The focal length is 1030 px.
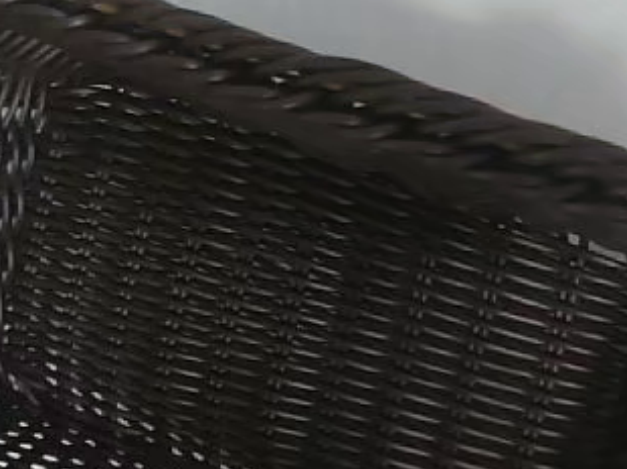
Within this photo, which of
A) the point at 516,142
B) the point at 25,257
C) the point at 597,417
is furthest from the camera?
the point at 25,257

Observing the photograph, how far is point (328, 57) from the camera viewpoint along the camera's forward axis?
237 millimetres

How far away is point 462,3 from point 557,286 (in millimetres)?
100

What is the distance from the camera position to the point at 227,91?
0.836 ft

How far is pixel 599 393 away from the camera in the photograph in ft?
1.017

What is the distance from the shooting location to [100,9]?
0.260 metres

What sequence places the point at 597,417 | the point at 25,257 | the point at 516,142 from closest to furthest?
the point at 516,142 < the point at 597,417 < the point at 25,257

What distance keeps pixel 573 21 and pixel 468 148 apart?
0.417ft

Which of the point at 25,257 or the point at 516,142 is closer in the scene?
the point at 516,142

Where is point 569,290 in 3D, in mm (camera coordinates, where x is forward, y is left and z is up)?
(315, -79, -17)

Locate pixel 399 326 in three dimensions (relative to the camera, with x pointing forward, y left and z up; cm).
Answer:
(33.5, -2.8, -3.0)

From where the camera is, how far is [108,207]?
0.378 metres

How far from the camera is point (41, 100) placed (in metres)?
0.383

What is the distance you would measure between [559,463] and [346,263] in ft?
0.309

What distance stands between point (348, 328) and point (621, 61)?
12.3 cm

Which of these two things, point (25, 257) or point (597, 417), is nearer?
point (597, 417)

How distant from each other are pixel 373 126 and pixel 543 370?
122mm

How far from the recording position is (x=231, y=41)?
0.246m

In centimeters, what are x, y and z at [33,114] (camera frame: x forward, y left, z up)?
(38.2, 9.7, 4.2)

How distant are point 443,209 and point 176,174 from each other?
0.097m

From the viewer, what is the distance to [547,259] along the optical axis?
0.317 meters

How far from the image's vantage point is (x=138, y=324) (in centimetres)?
37.1

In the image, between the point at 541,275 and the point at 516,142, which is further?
the point at 541,275
